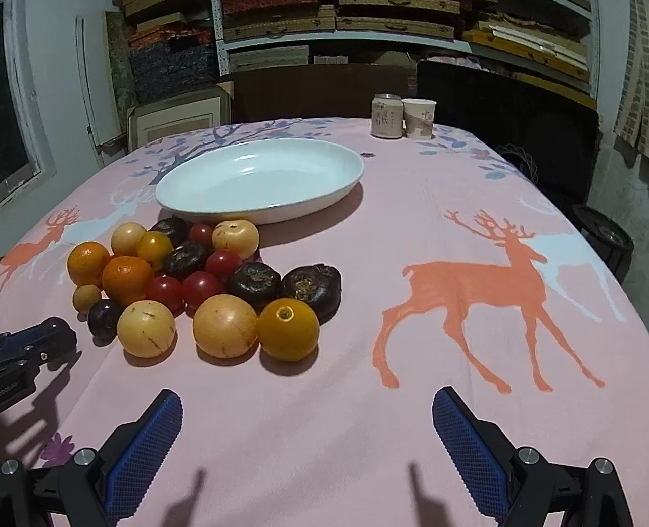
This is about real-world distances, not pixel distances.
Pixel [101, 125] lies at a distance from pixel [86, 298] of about 1.66 metres.
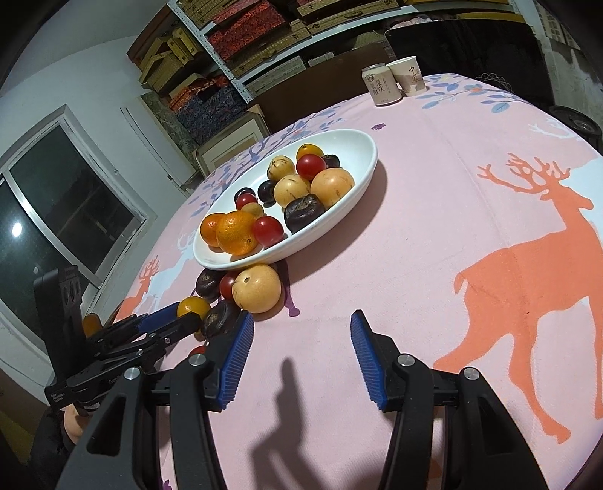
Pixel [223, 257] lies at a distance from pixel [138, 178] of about 1.46 metres.
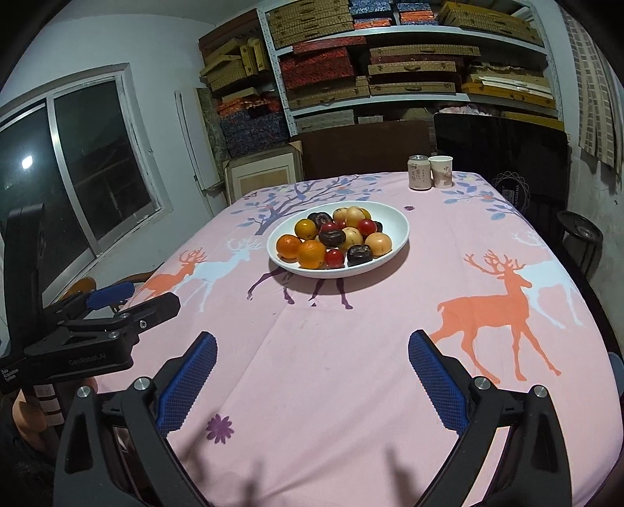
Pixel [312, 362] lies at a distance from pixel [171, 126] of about 1.74 metres.
